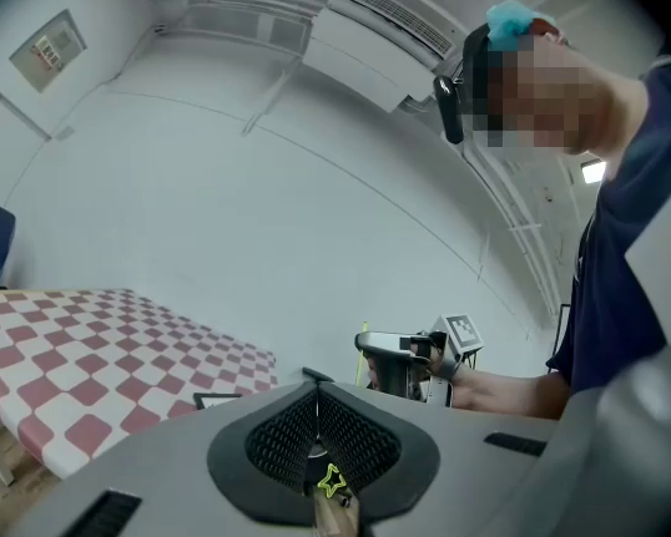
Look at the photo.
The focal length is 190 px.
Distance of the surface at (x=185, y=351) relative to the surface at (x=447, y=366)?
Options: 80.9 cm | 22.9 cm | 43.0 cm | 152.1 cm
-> 80.9 cm
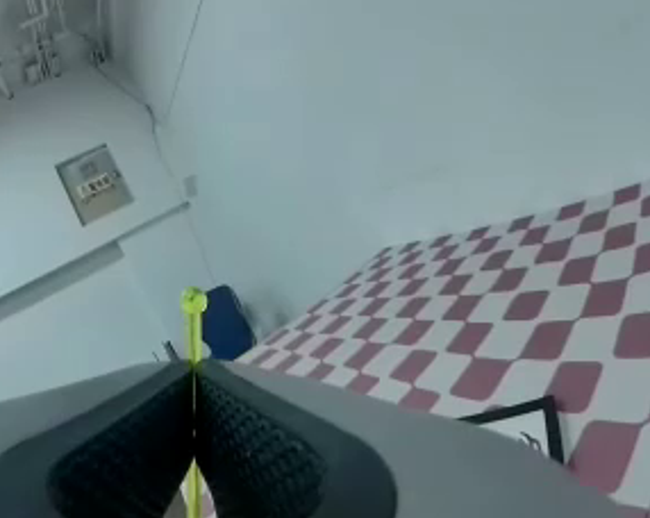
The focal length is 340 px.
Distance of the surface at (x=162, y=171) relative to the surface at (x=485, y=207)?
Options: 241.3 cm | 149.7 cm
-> 241.3 cm
